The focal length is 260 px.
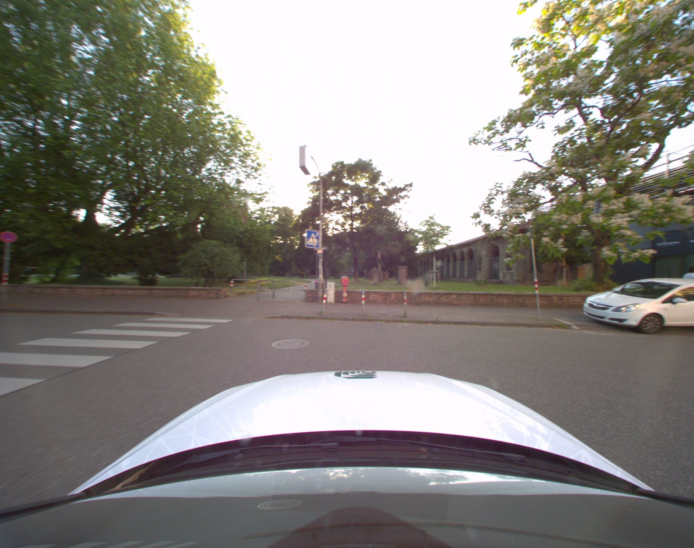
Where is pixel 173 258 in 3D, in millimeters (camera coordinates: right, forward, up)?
(-11011, 15998, 867)

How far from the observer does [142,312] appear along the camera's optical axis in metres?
10.1

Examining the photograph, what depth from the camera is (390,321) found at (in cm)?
880

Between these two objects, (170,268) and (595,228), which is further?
(170,268)

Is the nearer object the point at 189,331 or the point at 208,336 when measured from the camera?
the point at 208,336

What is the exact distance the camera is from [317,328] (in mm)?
7514

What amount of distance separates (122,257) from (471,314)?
1871cm

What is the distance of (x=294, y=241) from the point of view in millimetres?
77222

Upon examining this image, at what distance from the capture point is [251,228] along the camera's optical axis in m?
25.0

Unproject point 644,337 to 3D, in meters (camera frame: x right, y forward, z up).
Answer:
(7.92, 7.01, -1.72)

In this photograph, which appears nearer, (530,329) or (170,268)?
(530,329)

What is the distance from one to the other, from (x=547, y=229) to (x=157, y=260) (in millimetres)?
19233

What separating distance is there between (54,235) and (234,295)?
9.95 meters

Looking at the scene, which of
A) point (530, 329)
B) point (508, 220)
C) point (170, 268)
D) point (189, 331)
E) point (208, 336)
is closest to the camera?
point (208, 336)

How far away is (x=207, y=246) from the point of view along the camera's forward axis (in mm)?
14283

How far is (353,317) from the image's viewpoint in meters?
9.20

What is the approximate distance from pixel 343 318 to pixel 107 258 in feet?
47.6

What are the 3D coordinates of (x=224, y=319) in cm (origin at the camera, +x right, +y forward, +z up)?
(-441, 901, -162)

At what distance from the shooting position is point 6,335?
6604 millimetres

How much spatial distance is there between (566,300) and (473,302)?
3.88m

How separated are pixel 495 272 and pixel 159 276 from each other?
123ft

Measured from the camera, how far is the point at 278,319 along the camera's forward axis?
917 centimetres

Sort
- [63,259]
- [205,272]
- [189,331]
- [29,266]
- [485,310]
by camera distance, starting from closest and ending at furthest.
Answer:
[189,331] < [485,310] < [205,272] < [29,266] < [63,259]
